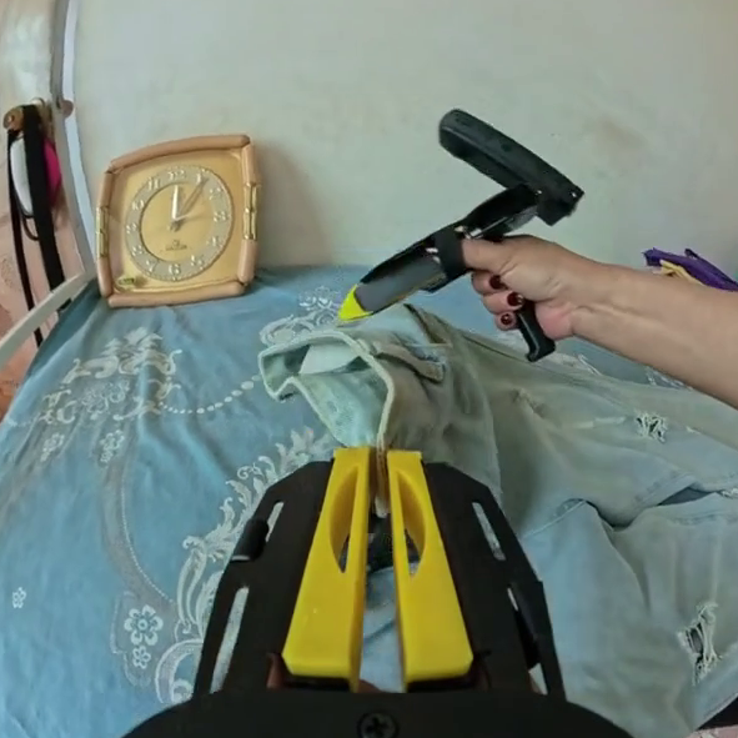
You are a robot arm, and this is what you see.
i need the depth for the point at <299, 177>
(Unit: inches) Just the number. 31.8
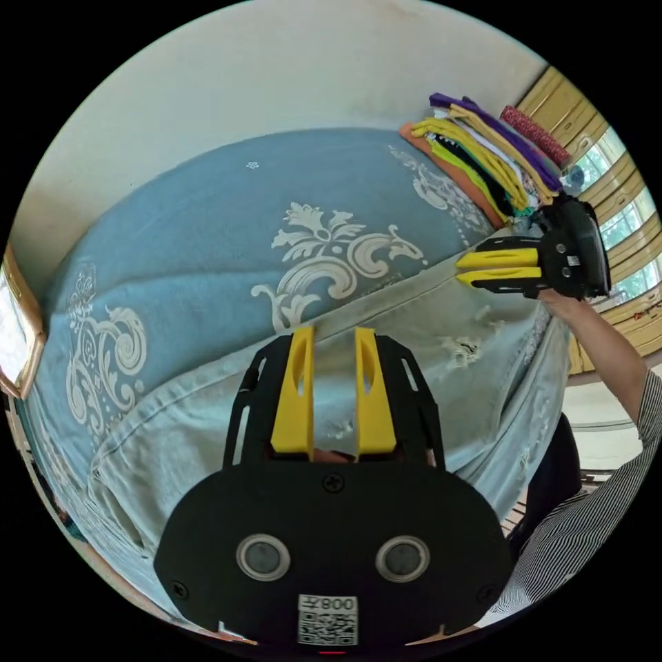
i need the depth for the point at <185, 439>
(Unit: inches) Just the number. 6.1
